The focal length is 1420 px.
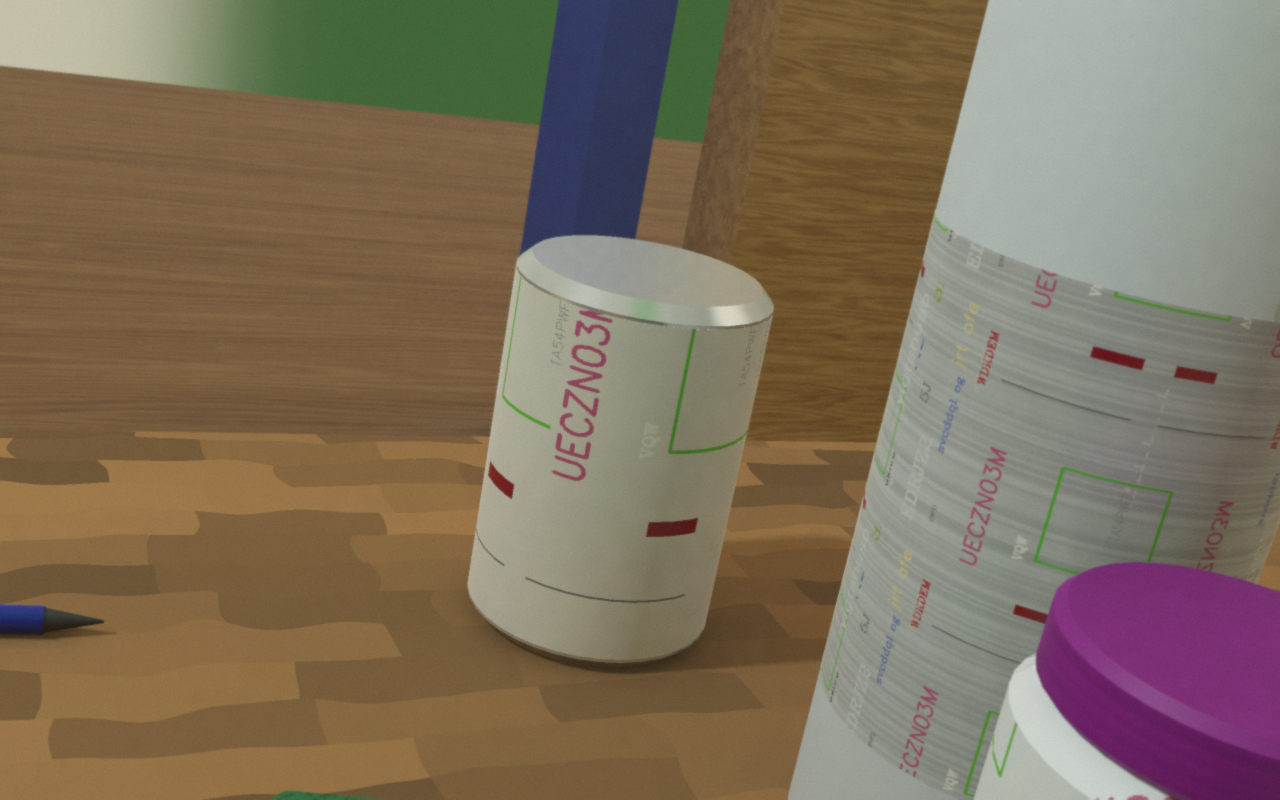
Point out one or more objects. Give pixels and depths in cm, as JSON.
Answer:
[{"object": "can", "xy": [615, 447], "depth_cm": 38.0}]

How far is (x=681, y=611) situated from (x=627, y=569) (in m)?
0.026

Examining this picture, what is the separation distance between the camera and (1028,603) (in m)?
0.289

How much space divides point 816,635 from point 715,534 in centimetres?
6.4

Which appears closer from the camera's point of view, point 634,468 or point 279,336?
point 634,468

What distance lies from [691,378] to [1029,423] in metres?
0.116

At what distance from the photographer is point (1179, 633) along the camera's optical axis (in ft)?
0.779

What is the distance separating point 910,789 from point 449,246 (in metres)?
2.966

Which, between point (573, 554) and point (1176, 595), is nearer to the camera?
point (1176, 595)

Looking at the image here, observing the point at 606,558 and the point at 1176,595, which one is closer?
the point at 1176,595

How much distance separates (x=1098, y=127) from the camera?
10.35 inches

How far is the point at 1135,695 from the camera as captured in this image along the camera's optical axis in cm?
21.8

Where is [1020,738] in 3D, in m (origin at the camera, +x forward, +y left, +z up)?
(0.238, -0.064, -0.057)

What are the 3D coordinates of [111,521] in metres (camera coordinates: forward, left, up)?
(0.438, 0.163, -0.037)

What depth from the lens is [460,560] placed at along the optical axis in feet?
1.492

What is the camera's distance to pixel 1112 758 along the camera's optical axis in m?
0.223

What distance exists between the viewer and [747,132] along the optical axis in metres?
1.801

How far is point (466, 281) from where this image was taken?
296.7 cm
